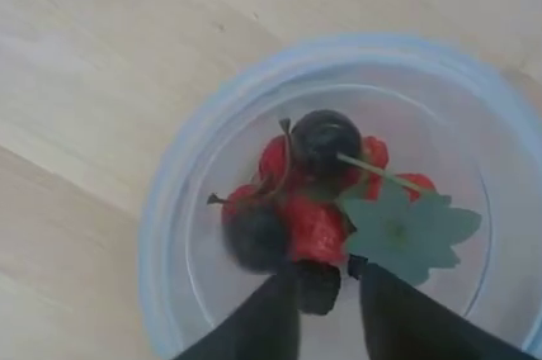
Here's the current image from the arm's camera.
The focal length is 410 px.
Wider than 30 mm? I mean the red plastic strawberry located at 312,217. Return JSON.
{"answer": false}
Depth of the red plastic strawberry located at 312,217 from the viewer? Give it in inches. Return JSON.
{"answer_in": 5}
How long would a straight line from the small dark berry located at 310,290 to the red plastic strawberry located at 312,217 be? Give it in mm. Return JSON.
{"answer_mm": 25}
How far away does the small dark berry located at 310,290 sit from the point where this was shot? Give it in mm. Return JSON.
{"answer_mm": 138}
